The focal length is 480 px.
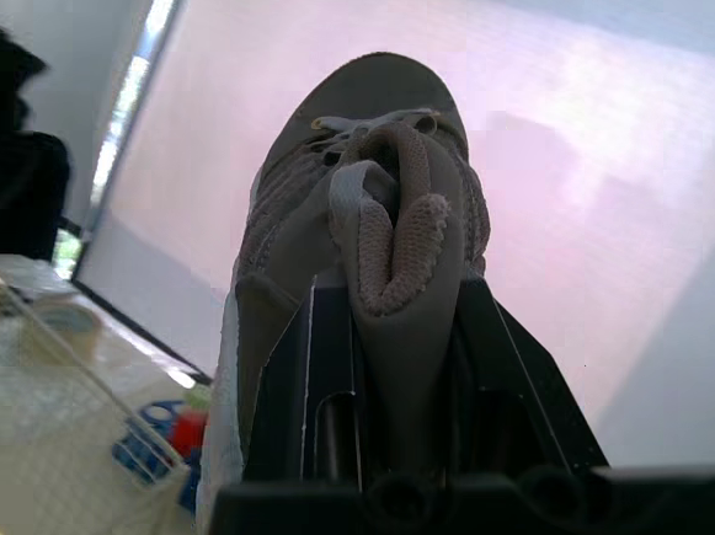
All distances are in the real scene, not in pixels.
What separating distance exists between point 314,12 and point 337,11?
4.8 centimetres

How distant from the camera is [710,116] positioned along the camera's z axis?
0.68 metres

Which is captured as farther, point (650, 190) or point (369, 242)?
point (650, 190)

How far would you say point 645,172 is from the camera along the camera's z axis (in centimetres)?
71.1

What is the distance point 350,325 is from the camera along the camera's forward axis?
0.07 metres

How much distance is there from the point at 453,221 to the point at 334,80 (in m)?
0.12

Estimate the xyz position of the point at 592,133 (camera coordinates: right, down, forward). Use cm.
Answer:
(35.8, -20.5, 73.6)

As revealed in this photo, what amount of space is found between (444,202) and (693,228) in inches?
30.89

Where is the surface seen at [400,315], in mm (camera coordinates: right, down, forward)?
(6, 7, 67)

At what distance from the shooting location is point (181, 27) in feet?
3.31

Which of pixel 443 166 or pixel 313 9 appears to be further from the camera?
pixel 313 9

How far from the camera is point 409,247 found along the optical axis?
0.07m

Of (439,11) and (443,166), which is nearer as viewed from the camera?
(443,166)

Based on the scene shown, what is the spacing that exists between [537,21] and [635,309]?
1.560 feet

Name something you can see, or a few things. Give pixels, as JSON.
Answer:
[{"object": "large grey shoe", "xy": [361, 134]}]

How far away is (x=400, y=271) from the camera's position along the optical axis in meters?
0.07

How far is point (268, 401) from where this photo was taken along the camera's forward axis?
2.42 inches

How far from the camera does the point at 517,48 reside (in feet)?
2.56
